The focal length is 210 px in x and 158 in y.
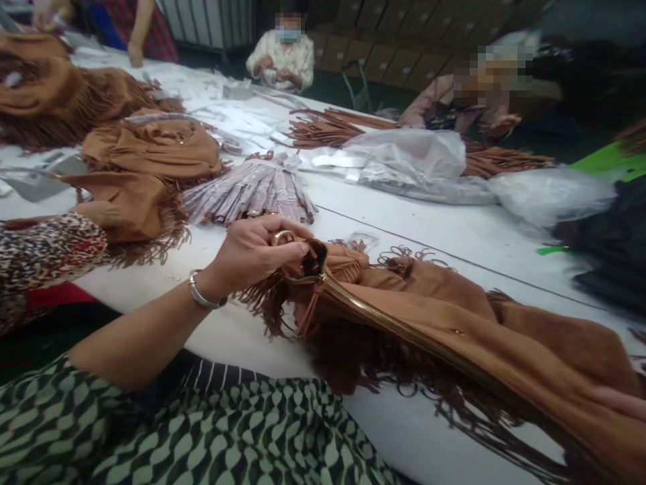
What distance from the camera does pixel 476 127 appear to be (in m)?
1.432

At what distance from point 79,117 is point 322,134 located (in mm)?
978

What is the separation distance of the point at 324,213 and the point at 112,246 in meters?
0.649

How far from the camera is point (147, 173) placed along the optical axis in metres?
0.557

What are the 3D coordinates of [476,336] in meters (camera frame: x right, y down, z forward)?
(0.176, 0.149, 0.302)

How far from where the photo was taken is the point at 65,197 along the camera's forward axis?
510 millimetres

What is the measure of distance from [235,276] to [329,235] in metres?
0.520

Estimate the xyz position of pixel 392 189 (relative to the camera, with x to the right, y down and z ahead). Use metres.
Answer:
(0.251, -0.270, 0.901)

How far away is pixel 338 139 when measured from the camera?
0.998 m

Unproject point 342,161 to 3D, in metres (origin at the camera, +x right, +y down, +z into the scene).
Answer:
(0.075, -0.469, 0.975)

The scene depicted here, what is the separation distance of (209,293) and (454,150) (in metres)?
1.005

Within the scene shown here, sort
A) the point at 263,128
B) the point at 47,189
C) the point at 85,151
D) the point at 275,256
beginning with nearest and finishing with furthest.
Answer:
the point at 275,256, the point at 47,189, the point at 85,151, the point at 263,128

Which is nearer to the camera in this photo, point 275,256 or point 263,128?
point 275,256

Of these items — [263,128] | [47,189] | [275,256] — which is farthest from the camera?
[263,128]

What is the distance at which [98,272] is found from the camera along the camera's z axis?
43.5cm

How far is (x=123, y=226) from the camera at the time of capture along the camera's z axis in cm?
42.9

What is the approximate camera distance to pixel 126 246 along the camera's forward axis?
49.1 cm

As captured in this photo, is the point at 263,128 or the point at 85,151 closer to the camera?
the point at 85,151

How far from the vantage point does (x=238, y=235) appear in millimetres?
184

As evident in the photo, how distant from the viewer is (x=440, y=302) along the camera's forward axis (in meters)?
0.412

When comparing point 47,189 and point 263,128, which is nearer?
point 47,189

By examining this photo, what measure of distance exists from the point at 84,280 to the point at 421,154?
1.183m

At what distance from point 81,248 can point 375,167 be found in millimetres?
970
